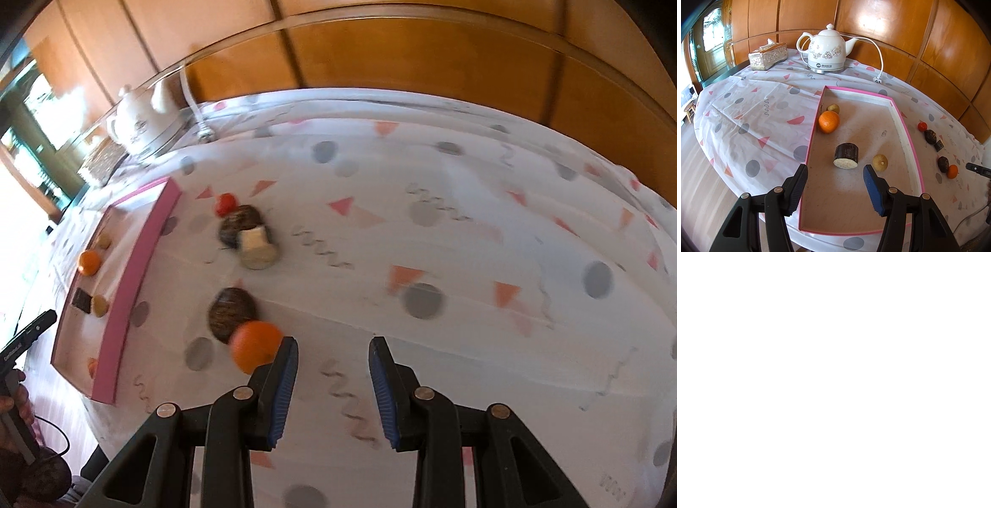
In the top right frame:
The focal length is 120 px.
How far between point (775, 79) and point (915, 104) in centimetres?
49.8

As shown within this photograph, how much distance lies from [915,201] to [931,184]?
20.7cm

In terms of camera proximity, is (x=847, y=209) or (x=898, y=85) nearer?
(x=847, y=209)

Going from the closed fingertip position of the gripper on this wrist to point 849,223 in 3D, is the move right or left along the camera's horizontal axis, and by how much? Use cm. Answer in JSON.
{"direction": "right", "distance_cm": 2.0}

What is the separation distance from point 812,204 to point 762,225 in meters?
0.100

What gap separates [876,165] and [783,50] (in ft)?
1.995

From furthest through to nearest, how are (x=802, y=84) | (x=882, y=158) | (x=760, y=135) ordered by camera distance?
(x=802, y=84) → (x=760, y=135) → (x=882, y=158)

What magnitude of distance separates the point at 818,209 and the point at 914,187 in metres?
0.166

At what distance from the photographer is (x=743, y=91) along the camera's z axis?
293mm

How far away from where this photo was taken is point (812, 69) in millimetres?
396

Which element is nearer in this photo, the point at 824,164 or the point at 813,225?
the point at 813,225

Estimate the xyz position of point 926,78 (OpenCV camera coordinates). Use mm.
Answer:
(404, -250, 362)

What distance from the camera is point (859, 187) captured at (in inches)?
6.52

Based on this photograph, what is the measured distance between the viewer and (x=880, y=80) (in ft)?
1.238

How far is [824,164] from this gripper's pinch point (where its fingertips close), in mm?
57

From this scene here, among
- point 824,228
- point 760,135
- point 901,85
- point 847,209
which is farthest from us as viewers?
point 901,85

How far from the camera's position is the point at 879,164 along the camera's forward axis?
172mm

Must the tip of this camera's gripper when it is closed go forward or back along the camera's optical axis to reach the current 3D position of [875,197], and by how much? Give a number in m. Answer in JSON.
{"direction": "back", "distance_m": 0.055}

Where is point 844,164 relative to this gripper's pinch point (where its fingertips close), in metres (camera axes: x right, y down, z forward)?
(0.013, 0.009, 0.041)

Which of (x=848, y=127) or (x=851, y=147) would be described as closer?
(x=851, y=147)

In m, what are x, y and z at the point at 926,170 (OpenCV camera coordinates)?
(0.206, 0.081, 0.202)

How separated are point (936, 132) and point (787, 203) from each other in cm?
45.6

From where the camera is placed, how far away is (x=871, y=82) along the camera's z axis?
13.35 inches

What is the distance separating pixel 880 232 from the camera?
0.334 ft

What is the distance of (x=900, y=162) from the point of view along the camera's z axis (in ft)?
0.662

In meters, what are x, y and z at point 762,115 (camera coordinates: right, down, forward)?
(-0.167, -0.045, 0.235)

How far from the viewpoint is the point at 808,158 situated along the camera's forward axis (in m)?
0.160
